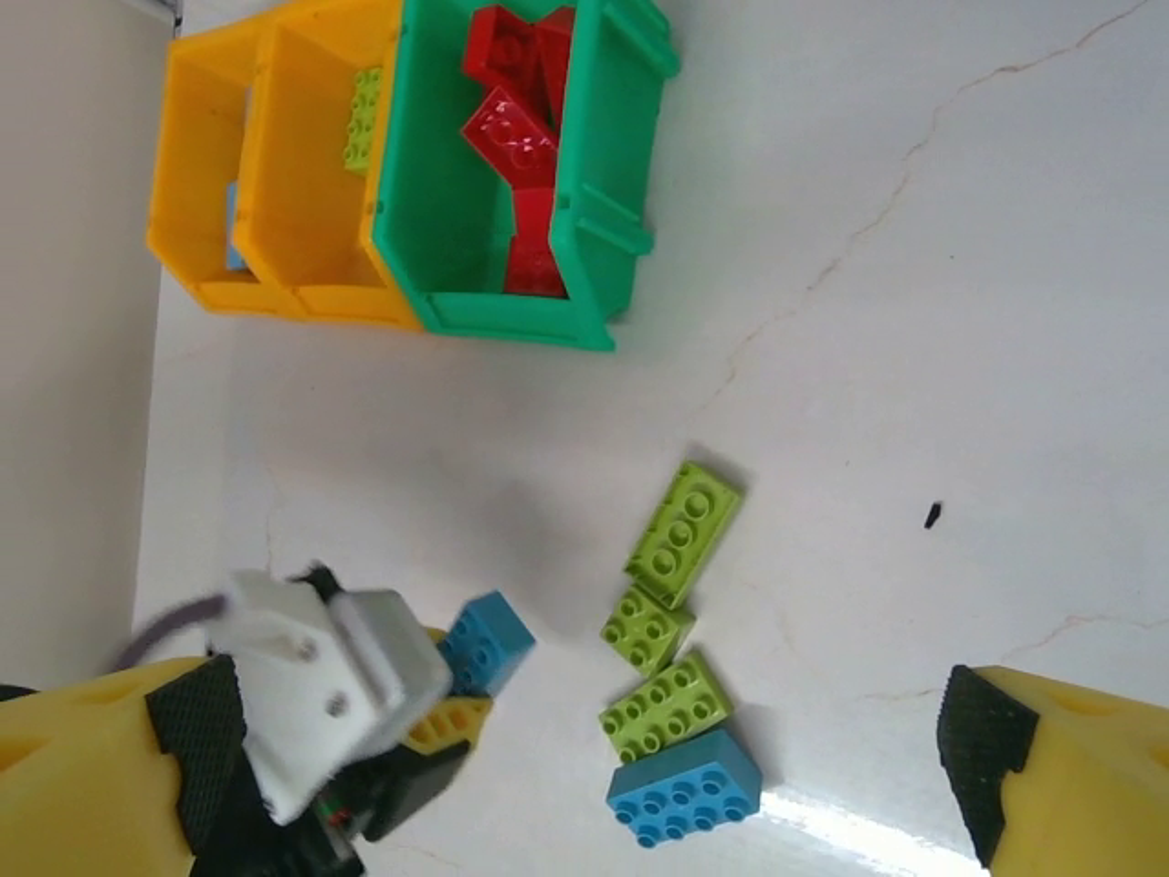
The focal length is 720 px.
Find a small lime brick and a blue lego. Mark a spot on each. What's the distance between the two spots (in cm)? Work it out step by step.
Small lime brick: at (643, 631), depth ≈ 33.5 cm
Blue lego: at (700, 784), depth ≈ 30.7 cm
Difference across the image ≈ 6.3 cm
Depth difference = 33.5 - 30.7 = 2.8 cm
Total distance = √(difference across the image² + depth difference²) = √(6.3² + 2.8²) = 6.9 cm
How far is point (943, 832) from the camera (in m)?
0.28
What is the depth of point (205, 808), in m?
0.09
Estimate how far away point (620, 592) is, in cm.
36.3
